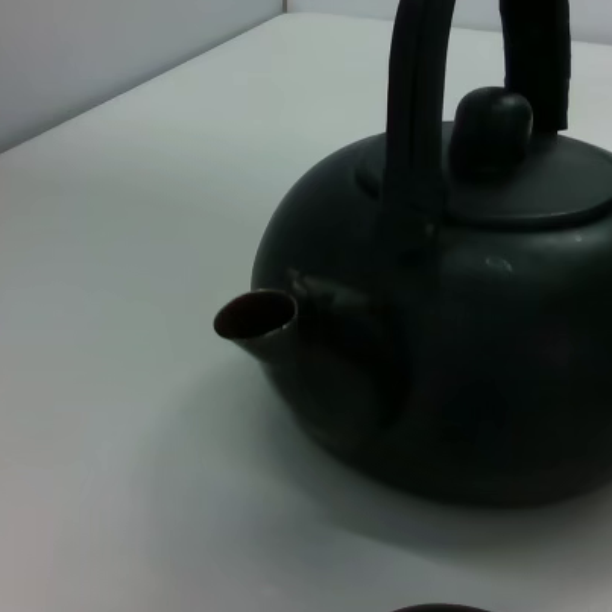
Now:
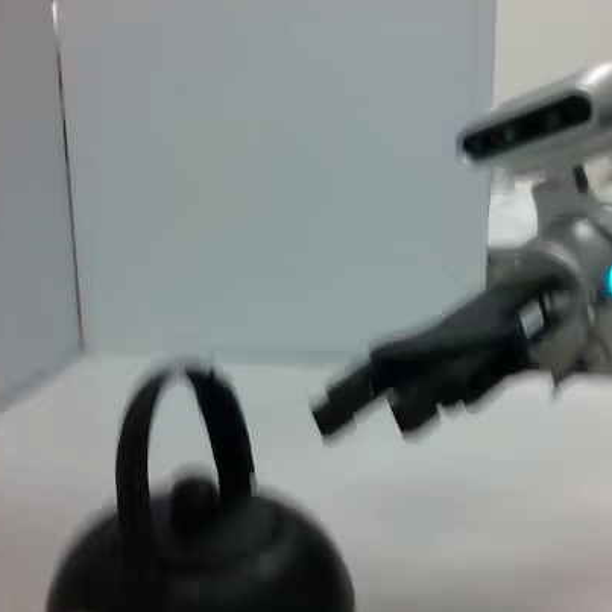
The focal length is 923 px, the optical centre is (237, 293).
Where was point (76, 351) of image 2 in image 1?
[279, 12]
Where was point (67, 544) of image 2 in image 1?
[266, 214]
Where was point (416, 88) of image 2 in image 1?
out of view
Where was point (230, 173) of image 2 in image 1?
out of view
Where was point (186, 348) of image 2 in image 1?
hidden
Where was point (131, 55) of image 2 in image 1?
out of view
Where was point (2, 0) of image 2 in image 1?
out of view
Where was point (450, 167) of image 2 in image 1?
out of view
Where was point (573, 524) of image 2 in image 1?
out of view
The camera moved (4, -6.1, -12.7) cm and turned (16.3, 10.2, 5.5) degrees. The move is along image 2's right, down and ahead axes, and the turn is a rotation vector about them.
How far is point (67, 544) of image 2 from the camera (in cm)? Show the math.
Match in image 1: (266, 214)
Lens distortion: small
Without the rotation = (266, 214) rotated by (-16.3, -10.2, -5.5) degrees = (104, 486)
Disparity in y = 486 - 544 = -58 px
Pixels from centre = 486 - 293 = 193 px
Depth = (focal length · move down - pixels from centre · move ahead) / disparity = (923 · (-6.1) - 193 · (-12.7)) / (-58) = (-5630.3 - (-2451.1)) / (-58) = -3179.2 / (-58) = 54.8 cm
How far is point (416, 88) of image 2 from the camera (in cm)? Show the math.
Match in image 1: out of view, so can't triangulate
Estimated depth ≈ 79.9 cm
